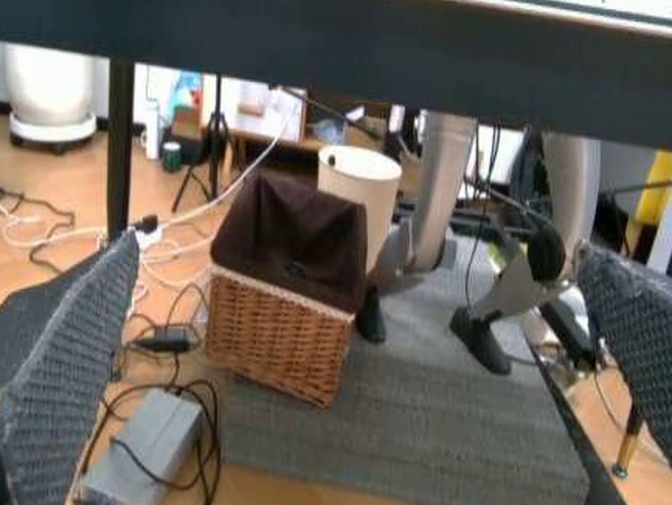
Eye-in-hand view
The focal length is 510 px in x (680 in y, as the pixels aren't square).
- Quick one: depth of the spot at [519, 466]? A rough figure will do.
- 104 cm
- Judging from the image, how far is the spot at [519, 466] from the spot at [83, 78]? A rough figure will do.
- 219 cm
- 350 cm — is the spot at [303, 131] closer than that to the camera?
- yes
